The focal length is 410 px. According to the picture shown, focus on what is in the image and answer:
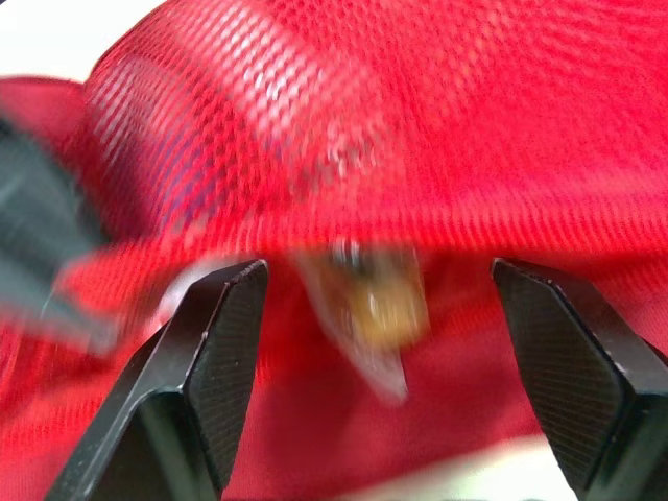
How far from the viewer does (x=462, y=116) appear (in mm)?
100

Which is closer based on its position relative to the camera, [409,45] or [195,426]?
[195,426]

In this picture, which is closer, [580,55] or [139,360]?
[139,360]

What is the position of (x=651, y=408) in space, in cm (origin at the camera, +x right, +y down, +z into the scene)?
(4.4, 2.2, 5.6)

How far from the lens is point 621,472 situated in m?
0.061

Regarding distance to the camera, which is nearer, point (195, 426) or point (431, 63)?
point (195, 426)

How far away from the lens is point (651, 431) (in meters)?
0.057

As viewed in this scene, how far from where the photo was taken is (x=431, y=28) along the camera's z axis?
11.0 cm

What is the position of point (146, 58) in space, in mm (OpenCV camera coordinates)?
(-62, -63, 133)

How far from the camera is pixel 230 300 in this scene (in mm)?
74

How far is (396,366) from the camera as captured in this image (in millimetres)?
114

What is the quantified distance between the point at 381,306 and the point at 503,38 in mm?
76

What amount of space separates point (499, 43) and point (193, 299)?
97mm

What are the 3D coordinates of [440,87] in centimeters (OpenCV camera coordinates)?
(2.7, -4.2, 10.4)

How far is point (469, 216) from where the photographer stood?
0.086 metres

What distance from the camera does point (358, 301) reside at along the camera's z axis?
0.337 feet

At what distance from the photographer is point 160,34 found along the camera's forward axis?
0.439ft

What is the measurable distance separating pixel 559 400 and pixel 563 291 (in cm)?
2.0

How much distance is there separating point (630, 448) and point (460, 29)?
101 millimetres

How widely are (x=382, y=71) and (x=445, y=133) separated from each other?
2.6cm
